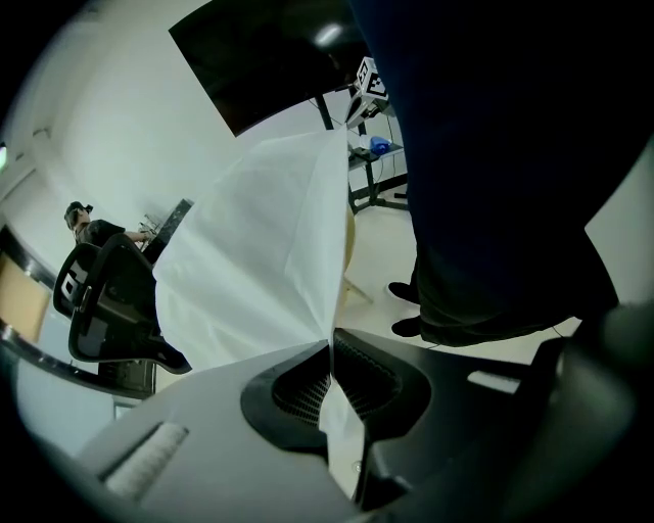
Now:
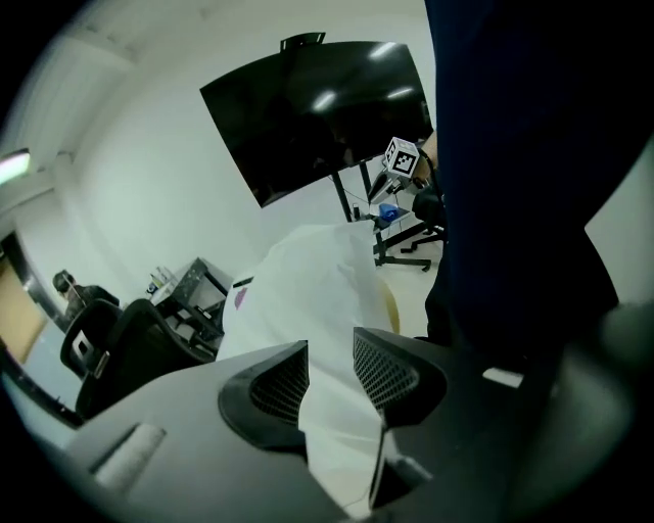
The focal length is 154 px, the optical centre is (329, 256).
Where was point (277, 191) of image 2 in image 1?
[254, 120]
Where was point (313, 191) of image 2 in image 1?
[295, 120]
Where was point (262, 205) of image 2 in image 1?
[236, 135]
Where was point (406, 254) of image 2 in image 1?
[399, 199]
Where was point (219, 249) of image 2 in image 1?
[202, 188]
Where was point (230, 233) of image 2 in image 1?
[211, 170]
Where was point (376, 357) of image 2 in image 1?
on the gripper
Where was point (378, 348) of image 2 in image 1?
on the gripper
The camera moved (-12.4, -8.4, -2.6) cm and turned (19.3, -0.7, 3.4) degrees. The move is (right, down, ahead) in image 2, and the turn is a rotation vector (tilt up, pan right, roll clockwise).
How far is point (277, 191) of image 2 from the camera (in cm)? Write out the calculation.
In image 1: (254, 120)
Lens distortion: too large to triangulate
Estimated depth ≈ 73.2 cm
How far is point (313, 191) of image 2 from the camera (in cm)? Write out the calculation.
In image 1: (295, 120)
Lens distortion: too large to triangulate
Estimated depth ≈ 118.9 cm
